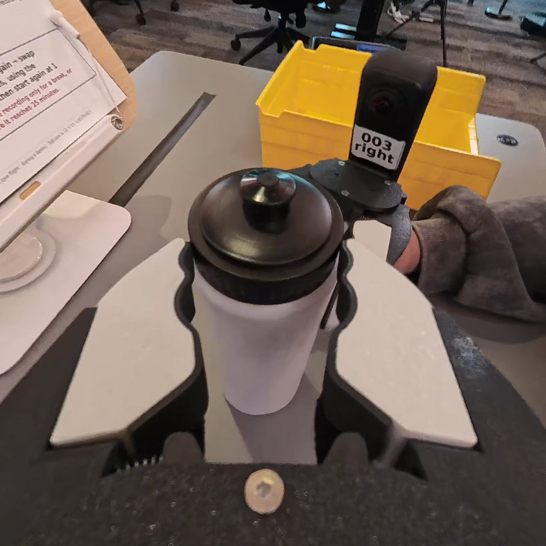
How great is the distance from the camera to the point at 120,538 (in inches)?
1.76

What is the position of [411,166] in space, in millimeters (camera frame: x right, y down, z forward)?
(162, -127, 382)

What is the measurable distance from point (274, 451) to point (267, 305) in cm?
19.0

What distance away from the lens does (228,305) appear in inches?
5.21

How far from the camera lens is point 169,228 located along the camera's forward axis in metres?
0.392

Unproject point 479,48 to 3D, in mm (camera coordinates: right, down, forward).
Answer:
(1621, -1776, 2529)

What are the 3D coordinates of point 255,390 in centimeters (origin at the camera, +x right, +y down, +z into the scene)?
(-1.2, 7.4, 20.8)

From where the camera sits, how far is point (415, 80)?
0.621 ft

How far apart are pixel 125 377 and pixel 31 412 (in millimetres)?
18

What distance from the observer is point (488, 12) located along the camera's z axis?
295.9cm

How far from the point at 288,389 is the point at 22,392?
0.587 feet

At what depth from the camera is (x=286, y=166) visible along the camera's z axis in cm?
44.0

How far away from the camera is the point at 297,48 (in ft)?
1.559

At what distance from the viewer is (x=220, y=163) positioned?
47.0cm

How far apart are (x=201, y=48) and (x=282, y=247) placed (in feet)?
8.582

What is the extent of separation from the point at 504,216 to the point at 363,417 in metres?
0.344

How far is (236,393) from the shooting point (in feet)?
0.758
